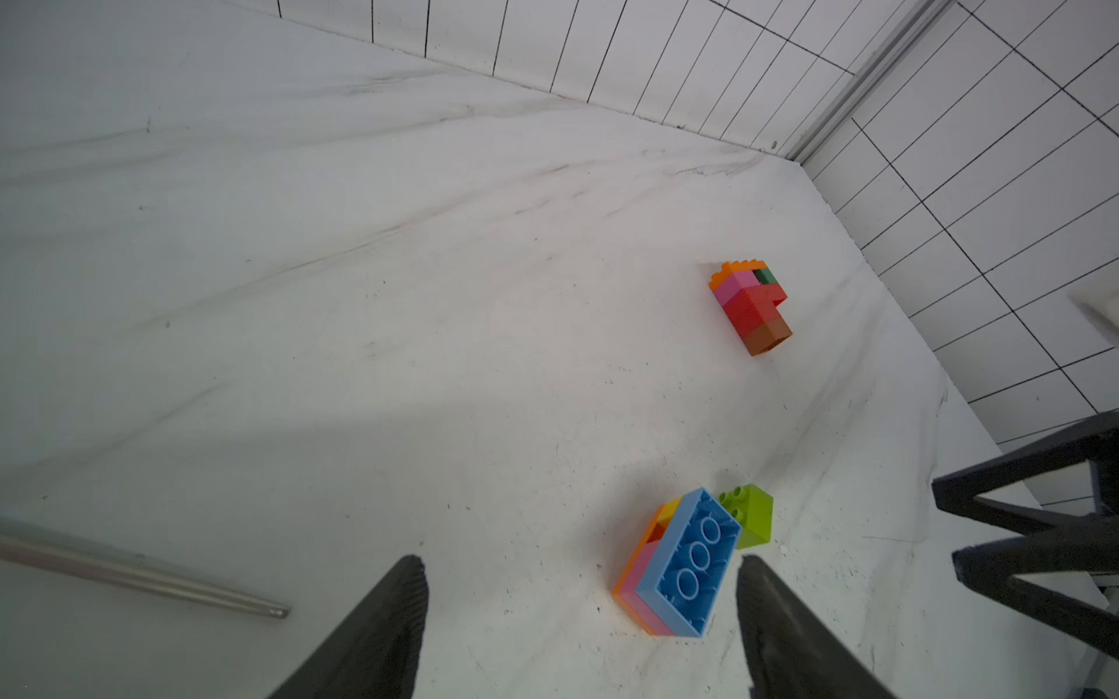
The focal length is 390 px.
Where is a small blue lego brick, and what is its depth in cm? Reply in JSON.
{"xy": [678, 588], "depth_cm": 19.7}
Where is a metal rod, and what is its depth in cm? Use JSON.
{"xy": [122, 574], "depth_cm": 15.4}
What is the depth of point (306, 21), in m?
0.366
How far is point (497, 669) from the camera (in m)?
0.190
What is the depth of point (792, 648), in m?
0.069
